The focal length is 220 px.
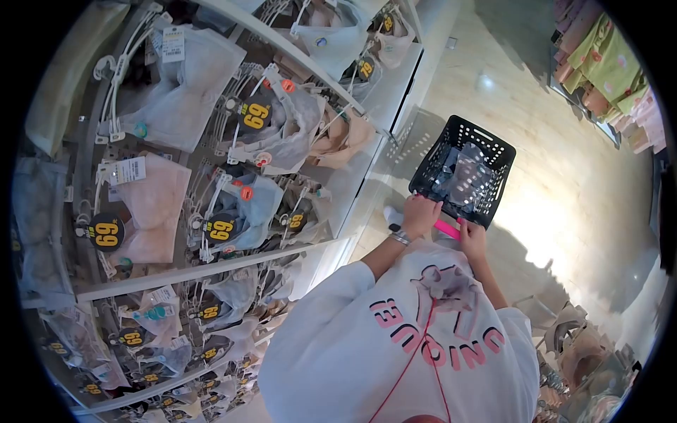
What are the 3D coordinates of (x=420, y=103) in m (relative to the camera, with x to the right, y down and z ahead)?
(0.525, -0.782, 1.255)

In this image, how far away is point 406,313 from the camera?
269mm

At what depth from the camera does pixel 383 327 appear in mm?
249

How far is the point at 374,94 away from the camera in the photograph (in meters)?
0.85

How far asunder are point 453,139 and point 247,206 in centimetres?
109.3

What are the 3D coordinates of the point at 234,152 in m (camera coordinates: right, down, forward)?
(-0.261, -0.161, 0.460)

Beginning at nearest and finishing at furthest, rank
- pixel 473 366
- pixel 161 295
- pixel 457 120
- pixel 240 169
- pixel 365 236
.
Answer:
pixel 473 366 → pixel 161 295 → pixel 240 169 → pixel 457 120 → pixel 365 236

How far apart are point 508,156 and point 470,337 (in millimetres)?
949

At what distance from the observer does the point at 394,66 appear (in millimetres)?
808

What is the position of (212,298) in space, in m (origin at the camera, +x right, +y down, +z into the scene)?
(-0.516, 0.315, 0.703)

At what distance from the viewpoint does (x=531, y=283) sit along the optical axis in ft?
3.29

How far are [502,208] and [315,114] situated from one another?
1272 mm

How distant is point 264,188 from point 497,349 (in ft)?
2.20

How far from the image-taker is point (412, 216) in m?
0.51

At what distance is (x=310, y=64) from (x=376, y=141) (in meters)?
0.60

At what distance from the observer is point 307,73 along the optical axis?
594 mm

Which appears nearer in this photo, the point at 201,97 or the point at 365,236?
the point at 201,97

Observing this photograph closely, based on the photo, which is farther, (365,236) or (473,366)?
(365,236)

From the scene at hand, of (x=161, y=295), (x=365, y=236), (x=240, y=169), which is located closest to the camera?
(x=161, y=295)

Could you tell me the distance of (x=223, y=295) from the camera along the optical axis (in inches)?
25.61

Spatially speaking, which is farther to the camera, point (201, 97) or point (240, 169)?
point (240, 169)

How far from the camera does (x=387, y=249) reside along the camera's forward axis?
50.0 centimetres

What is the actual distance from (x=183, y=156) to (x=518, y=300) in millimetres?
1870
